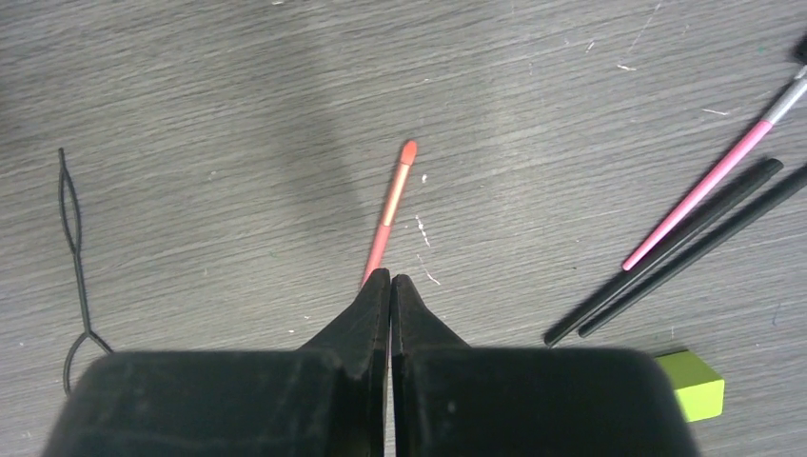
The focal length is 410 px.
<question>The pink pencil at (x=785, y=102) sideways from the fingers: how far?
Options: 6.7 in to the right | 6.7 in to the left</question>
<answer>6.7 in to the right</answer>
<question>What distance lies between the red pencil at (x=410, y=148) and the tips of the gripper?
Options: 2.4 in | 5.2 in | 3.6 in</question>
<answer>2.4 in</answer>
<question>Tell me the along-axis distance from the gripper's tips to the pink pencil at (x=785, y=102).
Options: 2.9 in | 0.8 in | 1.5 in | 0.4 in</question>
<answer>2.9 in</answer>
